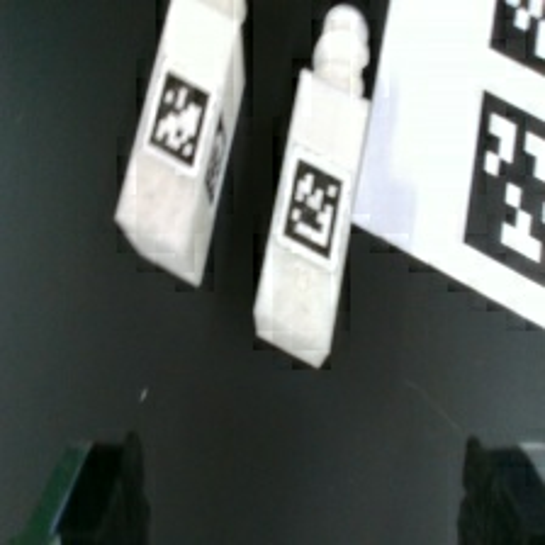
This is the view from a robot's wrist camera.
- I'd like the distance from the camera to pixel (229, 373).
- 0.178 metres
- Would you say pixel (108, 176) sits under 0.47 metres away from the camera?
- Yep
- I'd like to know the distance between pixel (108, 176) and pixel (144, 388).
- 0.063 metres
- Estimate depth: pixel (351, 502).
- 0.170 metres
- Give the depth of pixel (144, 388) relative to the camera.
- 0.177 metres
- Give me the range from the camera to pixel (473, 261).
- 0.185 metres
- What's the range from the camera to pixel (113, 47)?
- 0.202 metres
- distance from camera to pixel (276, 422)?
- 0.175 metres
